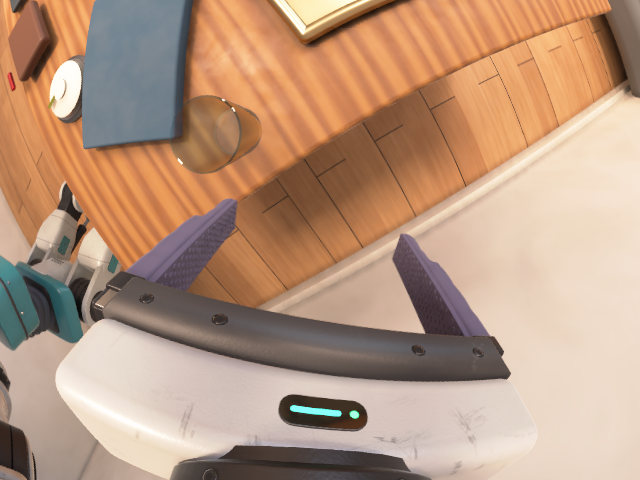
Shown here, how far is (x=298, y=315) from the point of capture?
3.743ft

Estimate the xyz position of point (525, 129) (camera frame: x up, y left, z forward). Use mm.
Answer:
(531, -987, 961)

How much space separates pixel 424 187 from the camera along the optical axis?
1098 mm

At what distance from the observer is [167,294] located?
7.2 cm

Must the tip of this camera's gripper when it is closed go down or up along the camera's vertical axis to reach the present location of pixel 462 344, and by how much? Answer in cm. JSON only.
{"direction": "down", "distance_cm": 4.3}

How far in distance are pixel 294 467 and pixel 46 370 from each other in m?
2.245

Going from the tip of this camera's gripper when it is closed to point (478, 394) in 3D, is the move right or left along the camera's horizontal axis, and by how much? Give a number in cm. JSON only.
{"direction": "right", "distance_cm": 4.6}

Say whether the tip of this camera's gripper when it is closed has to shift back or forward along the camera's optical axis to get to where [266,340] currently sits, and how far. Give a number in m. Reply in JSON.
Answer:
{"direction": "back", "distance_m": 0.142}

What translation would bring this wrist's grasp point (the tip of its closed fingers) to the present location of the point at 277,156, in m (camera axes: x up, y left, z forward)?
(0.101, 0.053, 0.130)

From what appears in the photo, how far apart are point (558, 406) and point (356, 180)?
101.7 cm

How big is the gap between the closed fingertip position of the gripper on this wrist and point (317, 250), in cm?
101.5

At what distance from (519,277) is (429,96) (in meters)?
0.779

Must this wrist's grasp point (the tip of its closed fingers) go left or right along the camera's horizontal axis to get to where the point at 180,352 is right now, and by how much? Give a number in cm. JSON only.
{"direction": "left", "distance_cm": 3.1}

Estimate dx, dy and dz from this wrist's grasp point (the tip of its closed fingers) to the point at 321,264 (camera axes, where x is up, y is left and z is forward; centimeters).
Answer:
(-12.1, -0.9, 104.2)

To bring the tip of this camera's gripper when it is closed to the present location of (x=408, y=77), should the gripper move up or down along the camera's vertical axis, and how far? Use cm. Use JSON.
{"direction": "up", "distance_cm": 20.2}

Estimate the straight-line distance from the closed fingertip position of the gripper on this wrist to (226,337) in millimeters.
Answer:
150

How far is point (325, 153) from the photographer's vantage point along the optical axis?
1051 mm

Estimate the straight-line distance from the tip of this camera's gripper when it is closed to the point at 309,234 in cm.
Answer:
98.4

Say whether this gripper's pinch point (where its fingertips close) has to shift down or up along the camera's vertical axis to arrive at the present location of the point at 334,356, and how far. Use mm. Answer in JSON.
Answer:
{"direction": "down", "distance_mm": 38}

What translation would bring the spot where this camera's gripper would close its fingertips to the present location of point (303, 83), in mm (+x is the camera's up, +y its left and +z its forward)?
(188, 19, 92)
